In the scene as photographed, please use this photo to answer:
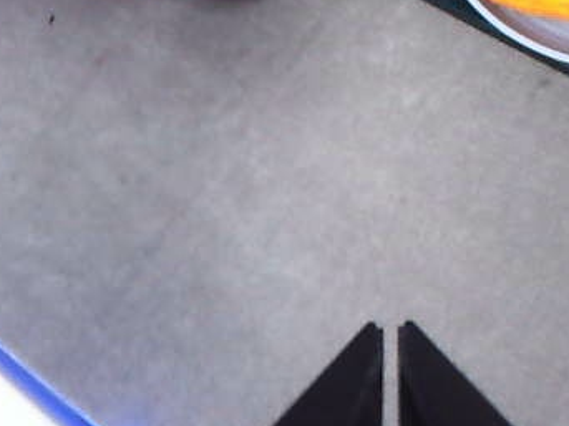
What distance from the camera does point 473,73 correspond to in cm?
35.8

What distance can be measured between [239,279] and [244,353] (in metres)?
0.036

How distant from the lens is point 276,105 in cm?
38.8

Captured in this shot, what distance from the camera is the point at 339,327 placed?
13.88 inches

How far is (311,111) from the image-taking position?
1.250 ft

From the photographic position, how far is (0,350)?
0.406 meters

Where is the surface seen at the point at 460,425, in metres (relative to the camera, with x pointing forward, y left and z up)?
(0.085, -0.020, -0.024)

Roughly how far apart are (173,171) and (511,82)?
17.9 centimetres

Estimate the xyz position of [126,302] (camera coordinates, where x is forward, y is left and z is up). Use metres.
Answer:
(0.390, 0.077, -0.044)

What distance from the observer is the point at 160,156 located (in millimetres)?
403

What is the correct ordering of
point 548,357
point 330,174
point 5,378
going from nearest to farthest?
1. point 548,357
2. point 330,174
3. point 5,378

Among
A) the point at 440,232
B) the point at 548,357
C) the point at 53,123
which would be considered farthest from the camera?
the point at 53,123

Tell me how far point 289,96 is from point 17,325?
180 mm

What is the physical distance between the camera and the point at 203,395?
1.203 feet

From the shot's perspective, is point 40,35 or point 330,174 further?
point 40,35

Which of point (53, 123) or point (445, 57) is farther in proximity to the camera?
point (53, 123)

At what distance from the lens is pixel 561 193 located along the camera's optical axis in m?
0.332

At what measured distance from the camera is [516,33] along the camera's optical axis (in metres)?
0.327

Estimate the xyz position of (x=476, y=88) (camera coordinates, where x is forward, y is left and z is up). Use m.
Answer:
(0.356, -0.094, 0.061)

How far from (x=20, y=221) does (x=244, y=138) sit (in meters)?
0.129

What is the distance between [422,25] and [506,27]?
54mm

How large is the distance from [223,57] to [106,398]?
181 mm

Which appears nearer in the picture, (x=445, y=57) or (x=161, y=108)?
(x=445, y=57)
